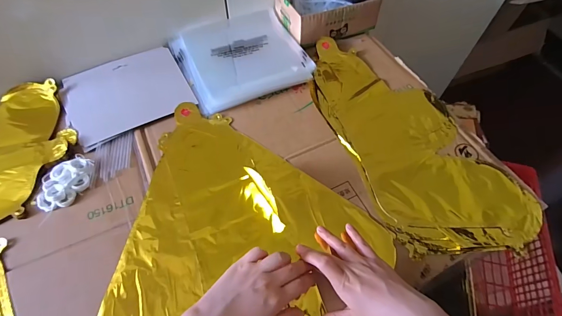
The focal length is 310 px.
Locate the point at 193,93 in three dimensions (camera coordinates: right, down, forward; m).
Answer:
(-0.161, -0.118, 0.567)

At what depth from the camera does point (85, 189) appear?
465mm

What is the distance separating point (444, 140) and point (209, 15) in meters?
0.52

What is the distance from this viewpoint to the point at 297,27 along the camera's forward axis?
605mm

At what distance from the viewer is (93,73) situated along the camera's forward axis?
1.943ft

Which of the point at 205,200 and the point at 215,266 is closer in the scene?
the point at 215,266

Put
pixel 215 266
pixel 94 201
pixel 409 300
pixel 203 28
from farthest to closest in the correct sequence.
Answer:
1. pixel 203 28
2. pixel 94 201
3. pixel 215 266
4. pixel 409 300

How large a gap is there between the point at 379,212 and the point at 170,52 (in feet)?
1.63

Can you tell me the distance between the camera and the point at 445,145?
52.5 centimetres

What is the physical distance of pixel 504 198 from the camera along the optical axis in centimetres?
47.7

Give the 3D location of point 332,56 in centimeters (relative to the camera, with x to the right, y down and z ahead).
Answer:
(10.3, -20.5, 62.3)

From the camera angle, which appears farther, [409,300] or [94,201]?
[94,201]

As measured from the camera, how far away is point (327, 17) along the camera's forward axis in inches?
23.52

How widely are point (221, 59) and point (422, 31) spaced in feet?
4.26

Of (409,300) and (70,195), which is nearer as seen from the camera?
(409,300)

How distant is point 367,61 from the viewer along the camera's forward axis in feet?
2.05

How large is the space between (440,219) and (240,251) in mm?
294

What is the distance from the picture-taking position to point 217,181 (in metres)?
0.48

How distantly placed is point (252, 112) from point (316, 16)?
0.23 meters

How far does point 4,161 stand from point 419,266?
2.147 feet

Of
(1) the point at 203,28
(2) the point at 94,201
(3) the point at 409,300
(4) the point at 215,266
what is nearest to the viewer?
(3) the point at 409,300

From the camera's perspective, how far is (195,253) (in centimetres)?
42.2

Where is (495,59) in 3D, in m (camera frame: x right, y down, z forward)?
(1.026, -0.471, 1.486)
